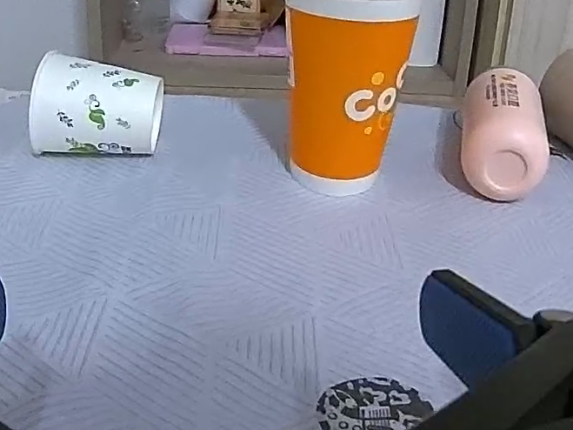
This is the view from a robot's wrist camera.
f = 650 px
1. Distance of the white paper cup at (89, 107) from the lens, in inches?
Approximately 16.7 in
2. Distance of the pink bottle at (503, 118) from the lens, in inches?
Approximately 15.5 in
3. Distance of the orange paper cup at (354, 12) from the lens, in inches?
Approximately 14.0 in
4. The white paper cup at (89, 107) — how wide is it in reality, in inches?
Approximately 2.5 in
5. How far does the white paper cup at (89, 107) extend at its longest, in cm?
Approximately 8.8 cm
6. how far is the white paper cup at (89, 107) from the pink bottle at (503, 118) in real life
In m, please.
Approximately 0.274 m
